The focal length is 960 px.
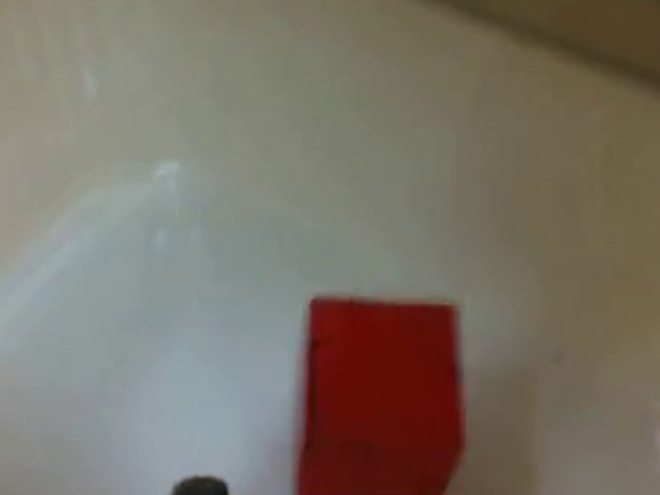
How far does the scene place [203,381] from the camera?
35.7 centimetres

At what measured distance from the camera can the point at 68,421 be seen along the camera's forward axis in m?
0.343

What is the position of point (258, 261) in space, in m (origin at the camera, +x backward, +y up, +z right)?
(-0.393, -0.006, -0.029)

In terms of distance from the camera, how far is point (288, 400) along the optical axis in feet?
1.165

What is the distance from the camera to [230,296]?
1.252 ft

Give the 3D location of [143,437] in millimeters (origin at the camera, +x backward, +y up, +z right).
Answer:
(-341, -68, -67)

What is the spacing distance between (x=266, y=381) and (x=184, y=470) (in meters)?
0.046

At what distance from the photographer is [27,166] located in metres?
0.362

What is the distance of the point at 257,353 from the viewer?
1.202ft

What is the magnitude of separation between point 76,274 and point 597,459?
0.690 feet

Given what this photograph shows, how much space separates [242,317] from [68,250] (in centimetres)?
7.9

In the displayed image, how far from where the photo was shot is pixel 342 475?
31.3 cm

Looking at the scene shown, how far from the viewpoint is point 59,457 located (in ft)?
1.096

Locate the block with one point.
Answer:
(383, 397)
